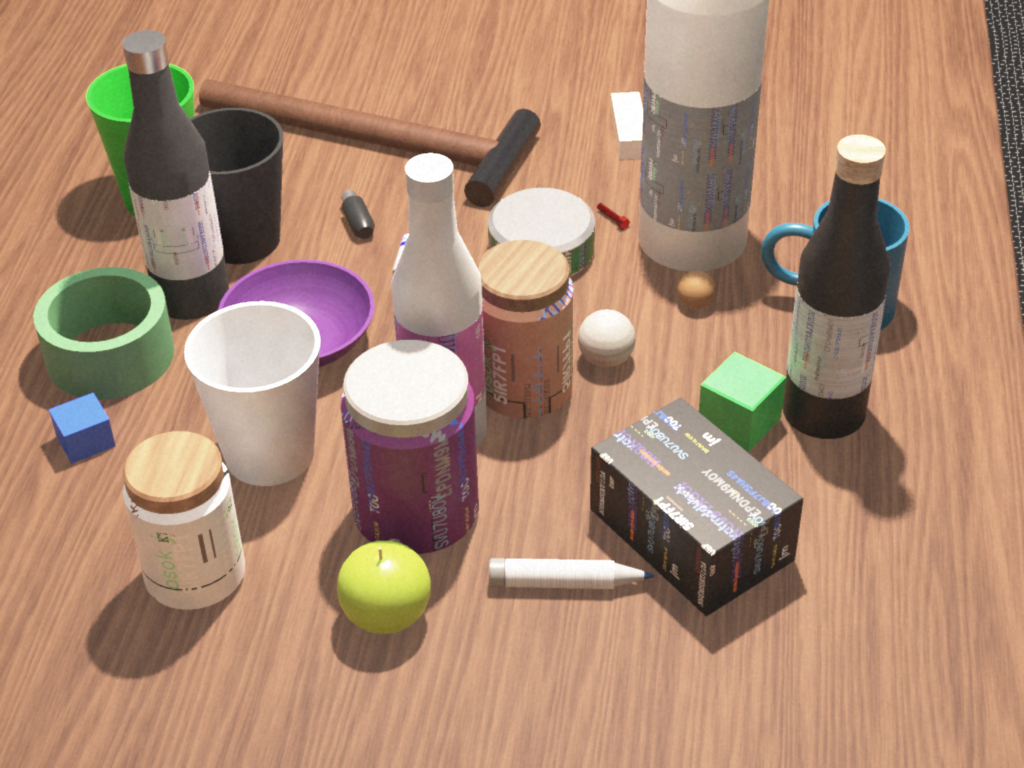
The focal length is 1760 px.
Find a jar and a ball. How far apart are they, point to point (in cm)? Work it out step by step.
Jar: at (183, 520), depth ≈ 108.7 cm
Ball: at (606, 338), depth ≈ 128.2 cm
Gap across the image ≈ 29.6 cm
Depth gap = 128.2 - 108.7 = 19.5 cm
Straight-line distance = √(gap across the image² + depth gap²) = √(29.6² + 19.5²) = 35.4 cm
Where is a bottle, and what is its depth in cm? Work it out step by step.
Pixel: (440, 277)
Edges: (393, 304), (481, 298)
Apparent size = √((481 - 393)² + (304 - 298)²) = 88 px
Actual size ≈ 5.9 cm
Distance = focal length · actual size / apparent size = 1760 · 5.9 / 88 = 118.0 cm
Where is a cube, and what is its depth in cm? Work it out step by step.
Pixel: (743, 399)
Edges: (715, 372), (776, 422)
Apparent size = √((776 - 715)² + (422 - 372)²) = 79 px
Actual size ≈ 5.8 cm
Distance = focal length · actual size / apparent size = 1760 · 5.8 / 79 = 129.2 cm
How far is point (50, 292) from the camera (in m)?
1.313
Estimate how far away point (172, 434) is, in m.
1.115
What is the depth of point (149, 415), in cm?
128.3
